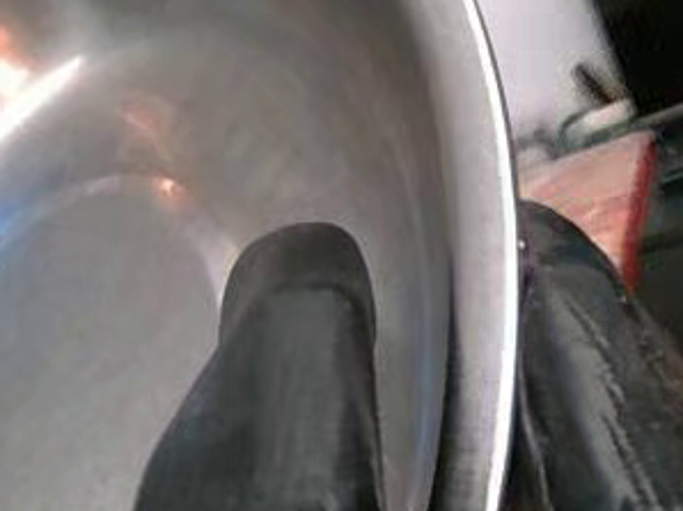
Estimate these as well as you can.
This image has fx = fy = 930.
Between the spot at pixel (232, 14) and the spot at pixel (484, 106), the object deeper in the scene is the spot at pixel (232, 14).
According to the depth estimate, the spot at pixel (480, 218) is 7.3 cm from the camera.
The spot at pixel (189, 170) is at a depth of 15.1 cm.
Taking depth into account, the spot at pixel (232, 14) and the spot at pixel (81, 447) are 7.1 cm apart.
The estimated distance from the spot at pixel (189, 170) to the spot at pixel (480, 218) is 8.7 cm.
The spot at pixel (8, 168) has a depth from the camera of 18.7 cm.
